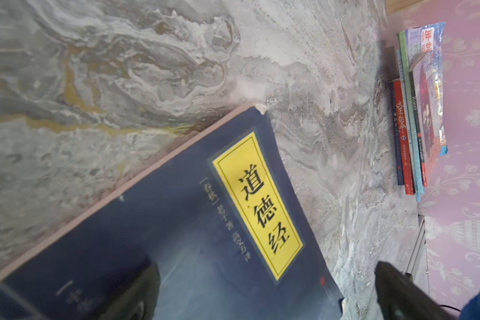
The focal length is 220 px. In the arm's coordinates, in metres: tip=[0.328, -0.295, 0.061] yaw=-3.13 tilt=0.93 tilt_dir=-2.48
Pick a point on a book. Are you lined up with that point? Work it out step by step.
Book: at (394, 115)
Spot straight below the gripper: (215, 249)
Error right in the image ≈ 0.388 m
Error up in the image ≈ 0.119 m
Image right, in the arm's axes = (cos(yaw), sin(yaw)) = (cos(-3.13), sin(-3.13)) = (-1.000, -0.012)
Image up, in the arm's axes = (-sin(yaw), cos(yaw)) = (0.012, -1.000)
Move = error right × image right + error up × image up = 0.388 × (-1.000, -0.012) + 0.119 × (0.012, -1.000) = (-0.387, -0.124) m
Goal = tip + move = (0.328, -0.295) + (-0.387, -0.124) = (-0.059, -0.419) m
Length of the move = √((-0.387)² + (-0.124)²) = 0.406 m
Lined up (within 0.02 m)? 0.406 ≥ 0.02, so no
